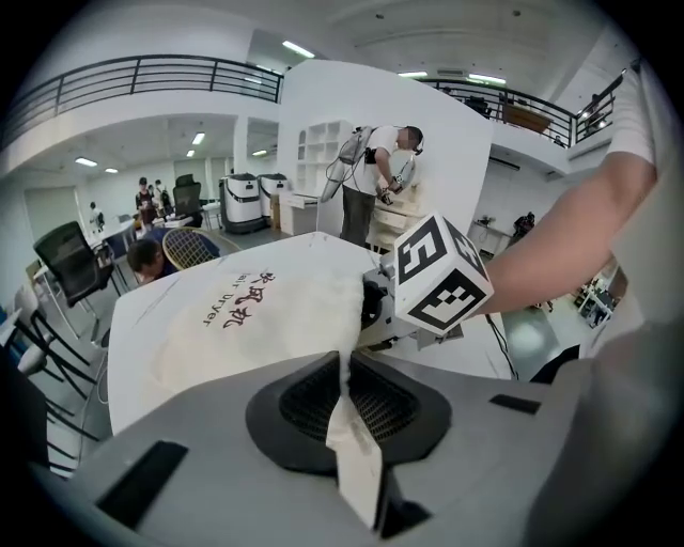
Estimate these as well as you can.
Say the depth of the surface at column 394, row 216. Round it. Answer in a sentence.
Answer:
As far as I can tell, the surface at column 394, row 216 is 163 cm from the camera.
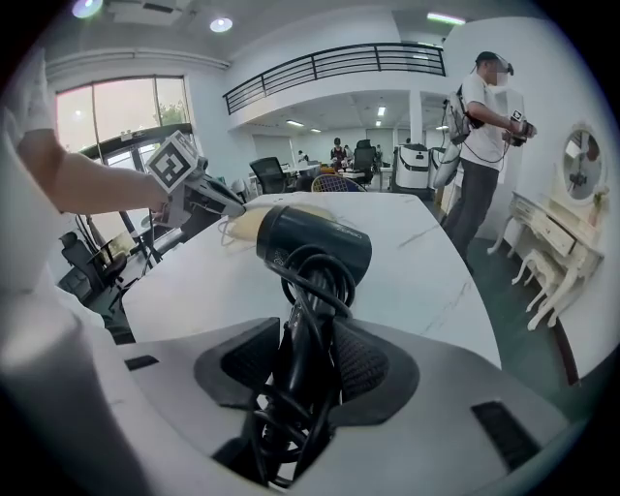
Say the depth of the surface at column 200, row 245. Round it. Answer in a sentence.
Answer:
As far as I can tell, the surface at column 200, row 245 is 37 cm from the camera.
